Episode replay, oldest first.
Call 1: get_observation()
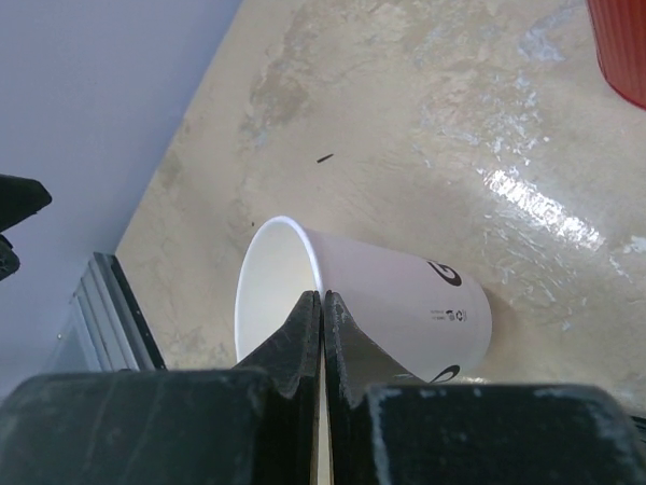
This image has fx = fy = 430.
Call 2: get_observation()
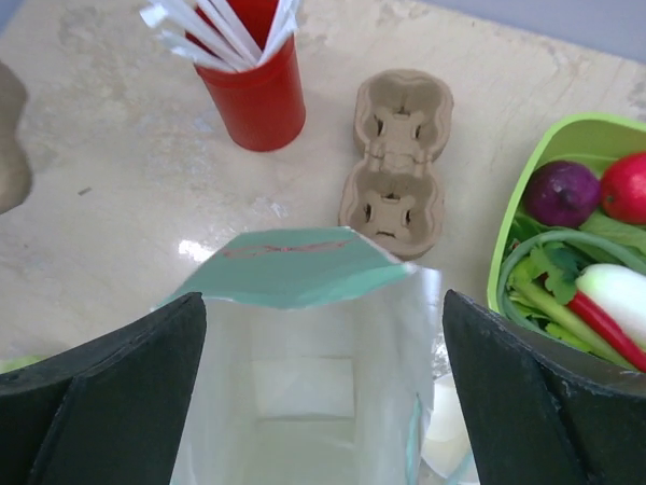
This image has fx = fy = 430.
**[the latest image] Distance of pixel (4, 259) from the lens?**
52.2 centimeters

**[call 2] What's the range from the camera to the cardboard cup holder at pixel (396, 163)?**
45.0 centimeters

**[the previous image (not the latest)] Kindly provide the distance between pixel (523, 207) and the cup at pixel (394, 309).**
12.5 centimeters

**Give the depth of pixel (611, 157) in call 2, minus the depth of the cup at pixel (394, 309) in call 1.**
30.4 centimeters

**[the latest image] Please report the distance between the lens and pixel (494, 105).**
54.4 centimeters

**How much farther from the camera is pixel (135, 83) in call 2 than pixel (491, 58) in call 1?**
30.6 centimeters

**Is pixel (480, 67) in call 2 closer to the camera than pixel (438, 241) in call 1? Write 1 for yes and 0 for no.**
0

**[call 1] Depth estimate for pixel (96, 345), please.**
55.9 centimeters

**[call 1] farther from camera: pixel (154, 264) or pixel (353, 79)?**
pixel (154, 264)

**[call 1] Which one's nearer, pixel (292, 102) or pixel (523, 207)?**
pixel (523, 207)

